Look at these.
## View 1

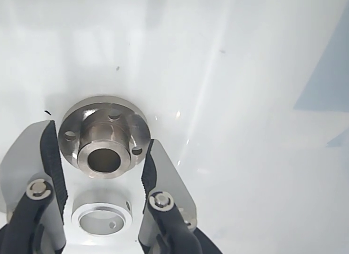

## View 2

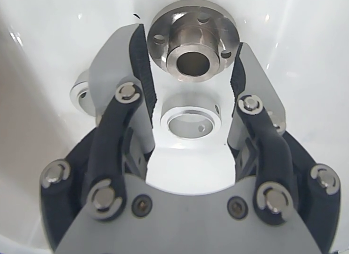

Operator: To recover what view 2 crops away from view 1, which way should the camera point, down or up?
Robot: Up.
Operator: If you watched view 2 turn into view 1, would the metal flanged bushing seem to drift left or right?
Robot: Left.
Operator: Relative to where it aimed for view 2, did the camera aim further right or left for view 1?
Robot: Right.
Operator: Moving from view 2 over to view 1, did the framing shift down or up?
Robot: Up.
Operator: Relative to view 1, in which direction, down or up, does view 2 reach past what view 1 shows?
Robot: Down.
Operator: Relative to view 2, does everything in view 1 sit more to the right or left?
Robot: Left.
